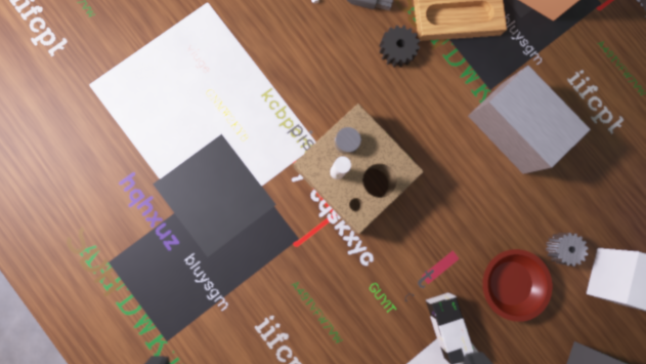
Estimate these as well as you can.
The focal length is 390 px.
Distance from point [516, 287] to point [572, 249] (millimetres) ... 63
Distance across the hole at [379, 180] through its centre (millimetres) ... 31
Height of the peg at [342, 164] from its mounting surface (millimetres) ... 45
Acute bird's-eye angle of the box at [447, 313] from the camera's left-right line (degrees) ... 73
